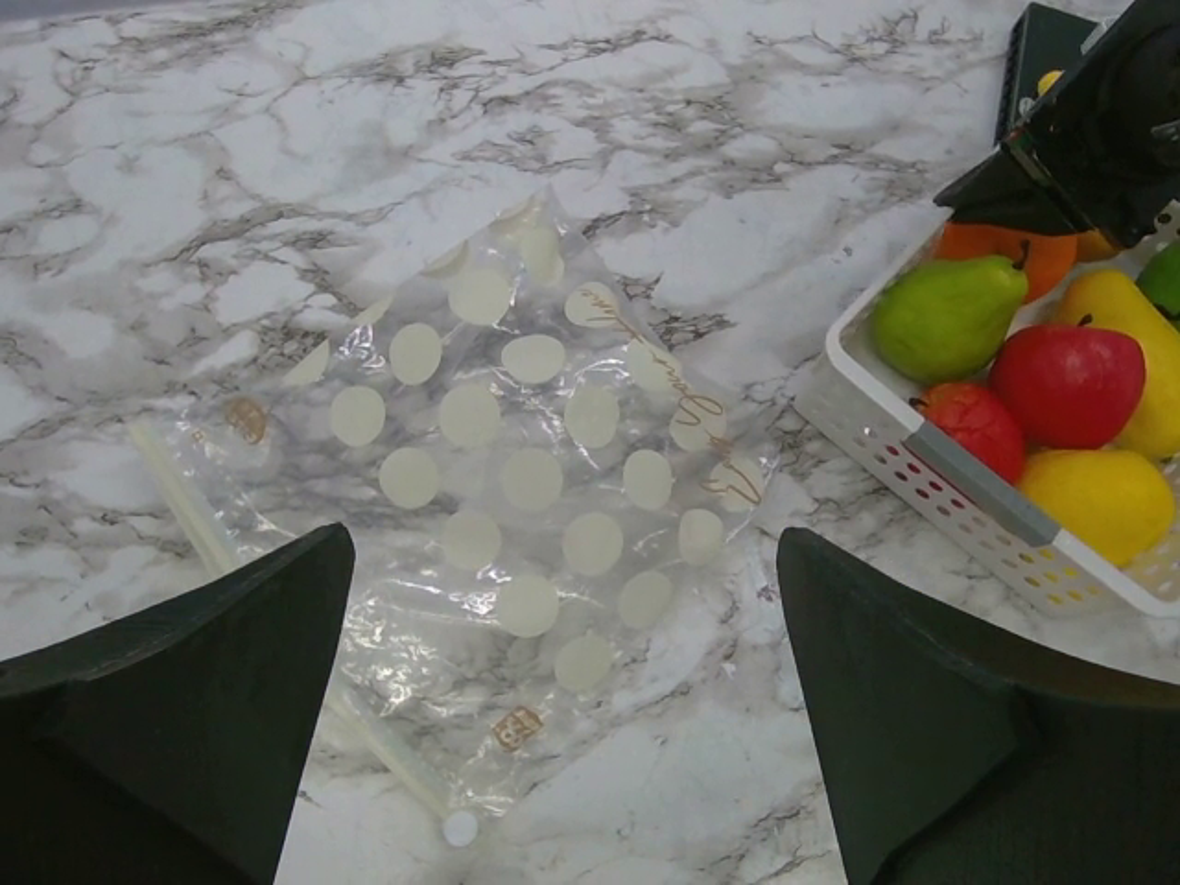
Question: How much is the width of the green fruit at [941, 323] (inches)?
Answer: 2.6 inches

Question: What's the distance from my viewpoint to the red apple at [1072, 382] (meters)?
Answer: 0.368 meters

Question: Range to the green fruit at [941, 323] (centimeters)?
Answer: 39.3 centimeters

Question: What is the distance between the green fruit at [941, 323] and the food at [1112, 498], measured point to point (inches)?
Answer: 4.8 inches

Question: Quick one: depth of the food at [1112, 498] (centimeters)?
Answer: 35.6 centimeters

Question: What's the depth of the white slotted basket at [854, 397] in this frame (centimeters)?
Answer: 36.4 centimeters

